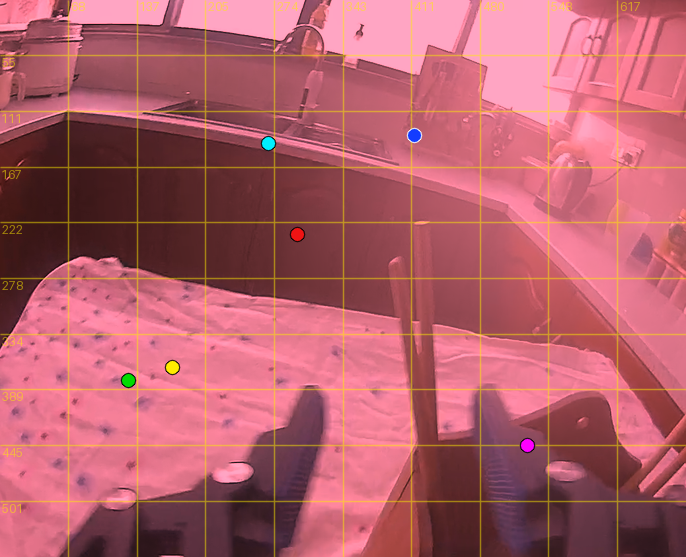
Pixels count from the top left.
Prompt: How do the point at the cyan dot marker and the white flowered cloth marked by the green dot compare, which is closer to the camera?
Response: white flowered cloth marked by the green dot

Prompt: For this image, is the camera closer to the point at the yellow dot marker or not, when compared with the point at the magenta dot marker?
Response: No

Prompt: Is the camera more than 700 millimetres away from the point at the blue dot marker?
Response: Yes

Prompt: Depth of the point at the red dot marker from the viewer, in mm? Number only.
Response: 1205

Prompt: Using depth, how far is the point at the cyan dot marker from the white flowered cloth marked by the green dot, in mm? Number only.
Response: 866

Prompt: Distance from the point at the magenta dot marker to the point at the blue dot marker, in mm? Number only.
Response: 1497

